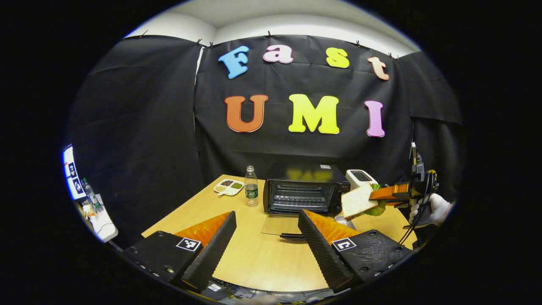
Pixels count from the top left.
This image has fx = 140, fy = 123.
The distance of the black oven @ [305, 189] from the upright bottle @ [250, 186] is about 10.7 inches.
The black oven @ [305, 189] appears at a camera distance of 24.8 inches.
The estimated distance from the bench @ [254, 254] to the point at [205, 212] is 11.8 inches.
